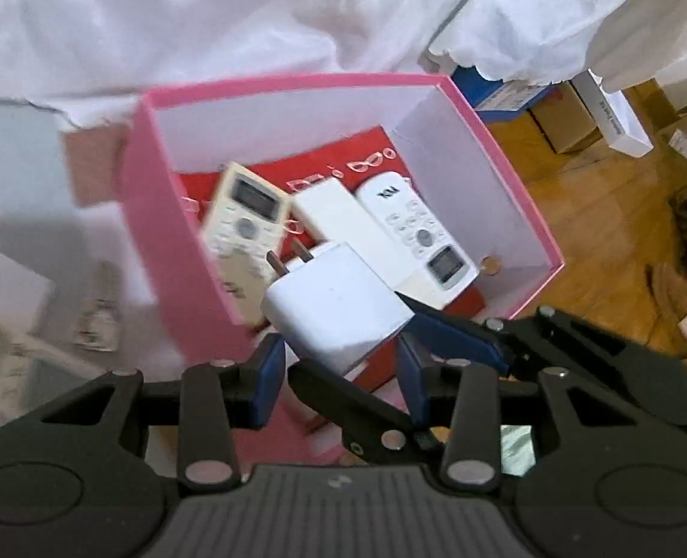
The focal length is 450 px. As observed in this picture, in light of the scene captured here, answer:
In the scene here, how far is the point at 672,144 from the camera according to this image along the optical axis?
1.308 m

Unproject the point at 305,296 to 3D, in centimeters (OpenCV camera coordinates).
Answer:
(-1.3, 0.6, 14.9)

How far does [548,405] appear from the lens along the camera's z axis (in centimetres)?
8.1

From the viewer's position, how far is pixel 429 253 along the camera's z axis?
36.5 centimetres

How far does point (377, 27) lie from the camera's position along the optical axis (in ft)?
1.196

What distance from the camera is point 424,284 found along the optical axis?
13.73 inches

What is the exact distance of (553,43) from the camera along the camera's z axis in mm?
417

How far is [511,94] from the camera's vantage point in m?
0.542

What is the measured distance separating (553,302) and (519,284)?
7.48 inches

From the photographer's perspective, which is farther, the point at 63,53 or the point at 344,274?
the point at 63,53

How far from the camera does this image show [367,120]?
1.263 feet

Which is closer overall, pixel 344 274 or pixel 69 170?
pixel 344 274

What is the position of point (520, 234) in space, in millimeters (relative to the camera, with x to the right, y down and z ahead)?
(158, -38, 377)

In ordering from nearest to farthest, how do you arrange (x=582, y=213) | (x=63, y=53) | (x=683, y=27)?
(x=63, y=53), (x=683, y=27), (x=582, y=213)

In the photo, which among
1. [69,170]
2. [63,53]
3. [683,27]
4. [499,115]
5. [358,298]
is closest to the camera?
[358,298]

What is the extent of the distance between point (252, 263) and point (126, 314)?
3.55 inches

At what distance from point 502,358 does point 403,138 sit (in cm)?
32.1

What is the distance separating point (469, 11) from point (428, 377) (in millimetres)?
469

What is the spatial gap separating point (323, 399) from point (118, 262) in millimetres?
204

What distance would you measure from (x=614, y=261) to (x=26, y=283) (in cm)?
81.9

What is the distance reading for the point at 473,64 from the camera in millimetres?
454

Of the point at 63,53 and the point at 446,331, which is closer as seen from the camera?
the point at 446,331

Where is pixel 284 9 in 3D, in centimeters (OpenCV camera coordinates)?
(-5.0, -22.7, 32.8)
